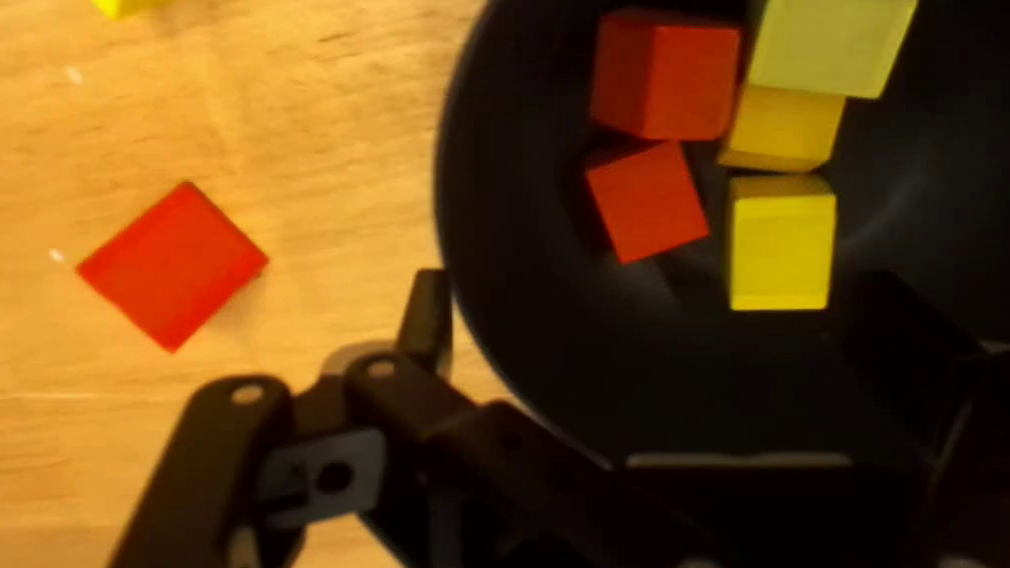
Which direction, right or left, would you tug the orange-yellow block at (787, 128) to get it nearer the middle of the image? Return JSON. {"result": "left"}
If the smaller red block at (649, 203) were pulled directly toward the pale yellow block at (831, 38), would it move to the left or right in the image? Return JSON. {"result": "right"}
Which direction, as seen by the camera, would carry the pale yellow block at (831, 38) toward the smaller red block at (649, 203) rather than away from it: right or left? Return JSON. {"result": "left"}
Would turning the camera to the right make the larger red block at (667, 77) drift toward the edge of the frame? Return JSON. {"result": "no"}
If the image is read out row by row starting from the top, is the smaller red block at (649, 203) reached after the larger red block at (667, 77)? Return JSON. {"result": "yes"}
Measuring in pixels up from the bottom edge of the photo, is the pale yellow block at (831, 38) at a greater height than the orange-yellow block at (787, 128)? Return JSON. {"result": "yes"}
